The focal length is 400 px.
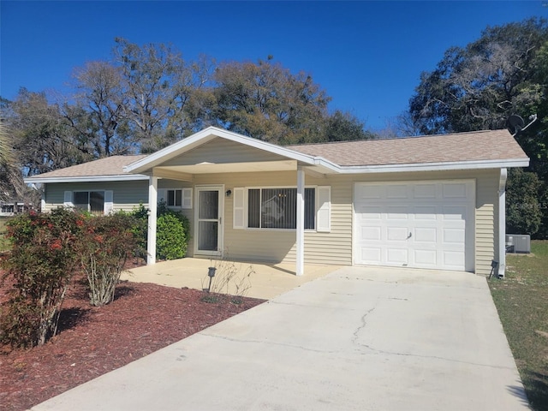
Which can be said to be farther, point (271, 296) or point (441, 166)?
point (441, 166)

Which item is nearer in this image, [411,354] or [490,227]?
[411,354]

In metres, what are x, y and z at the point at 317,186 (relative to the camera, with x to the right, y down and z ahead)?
(1.19, -0.53, 10.95)

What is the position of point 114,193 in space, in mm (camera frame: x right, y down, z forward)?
(-5662, -440, 14109)

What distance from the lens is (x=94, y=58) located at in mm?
28969

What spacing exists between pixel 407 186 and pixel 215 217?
583cm

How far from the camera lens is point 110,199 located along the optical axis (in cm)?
1412

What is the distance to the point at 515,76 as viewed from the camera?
79.6 ft

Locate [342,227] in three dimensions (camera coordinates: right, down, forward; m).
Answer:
(1.85, 0.59, 10.66)

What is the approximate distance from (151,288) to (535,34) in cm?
2738

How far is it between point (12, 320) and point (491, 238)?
9.24m

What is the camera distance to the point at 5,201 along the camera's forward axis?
480 inches

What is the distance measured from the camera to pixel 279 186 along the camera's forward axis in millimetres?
11438

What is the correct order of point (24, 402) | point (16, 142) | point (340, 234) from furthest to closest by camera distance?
point (16, 142)
point (340, 234)
point (24, 402)

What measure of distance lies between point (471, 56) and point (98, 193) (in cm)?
2479

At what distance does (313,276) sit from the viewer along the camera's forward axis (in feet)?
29.8

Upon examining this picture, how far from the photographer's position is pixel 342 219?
1068cm

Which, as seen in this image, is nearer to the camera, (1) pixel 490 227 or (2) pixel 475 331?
(2) pixel 475 331

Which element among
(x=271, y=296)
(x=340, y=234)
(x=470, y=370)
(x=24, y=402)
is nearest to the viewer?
(x=24, y=402)

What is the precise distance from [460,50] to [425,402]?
2911 centimetres

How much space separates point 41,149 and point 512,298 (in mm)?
29946

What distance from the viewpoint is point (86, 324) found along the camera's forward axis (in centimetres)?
519

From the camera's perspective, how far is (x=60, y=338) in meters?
4.65
